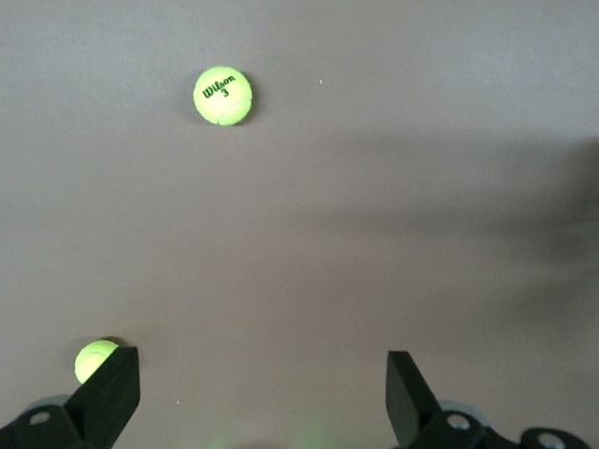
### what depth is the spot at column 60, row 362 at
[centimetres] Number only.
62.8

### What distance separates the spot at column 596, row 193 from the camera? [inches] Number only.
23.2

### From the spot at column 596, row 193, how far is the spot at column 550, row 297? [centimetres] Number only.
16.3

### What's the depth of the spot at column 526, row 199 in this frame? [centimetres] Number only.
58.5

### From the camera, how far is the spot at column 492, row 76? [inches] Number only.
21.0

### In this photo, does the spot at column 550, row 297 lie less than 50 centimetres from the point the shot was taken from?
Nope

